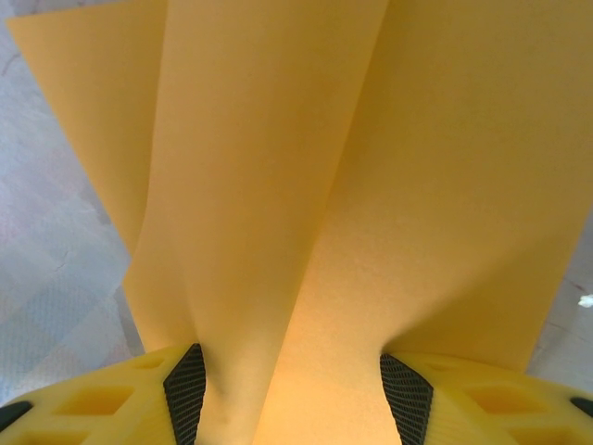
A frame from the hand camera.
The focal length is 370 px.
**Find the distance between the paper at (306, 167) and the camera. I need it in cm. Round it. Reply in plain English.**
6 cm.

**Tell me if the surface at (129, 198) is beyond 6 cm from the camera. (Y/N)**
Y

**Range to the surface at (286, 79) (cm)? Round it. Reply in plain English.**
5 cm or so.

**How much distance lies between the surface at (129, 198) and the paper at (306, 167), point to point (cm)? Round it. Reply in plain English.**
I'd say 5 cm.

